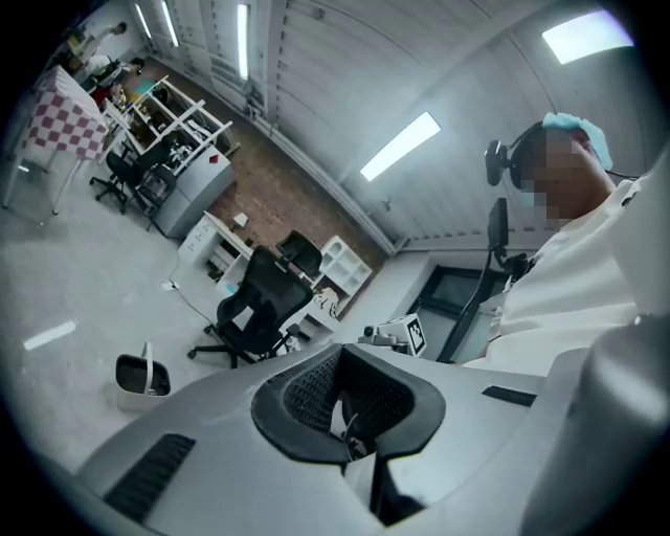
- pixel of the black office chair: (x=258, y=305)
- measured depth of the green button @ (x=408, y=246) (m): green button not found
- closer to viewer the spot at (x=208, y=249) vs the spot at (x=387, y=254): spot at (x=208, y=249)
